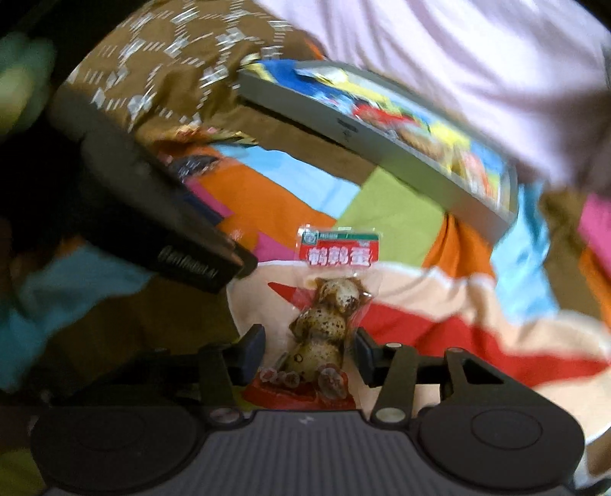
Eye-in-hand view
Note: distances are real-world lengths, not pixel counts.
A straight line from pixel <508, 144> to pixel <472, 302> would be 33.5 cm long.
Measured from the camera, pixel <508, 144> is 34.1 cm away.
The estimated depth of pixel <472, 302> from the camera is 19.0 cm.
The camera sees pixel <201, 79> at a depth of 25.9 cm.
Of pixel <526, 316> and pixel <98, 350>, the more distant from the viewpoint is pixel <526, 316>.
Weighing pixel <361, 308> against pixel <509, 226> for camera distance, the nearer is pixel <361, 308>.
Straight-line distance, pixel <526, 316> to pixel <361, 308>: 15.4 cm.
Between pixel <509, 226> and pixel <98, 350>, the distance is 31.1 cm.
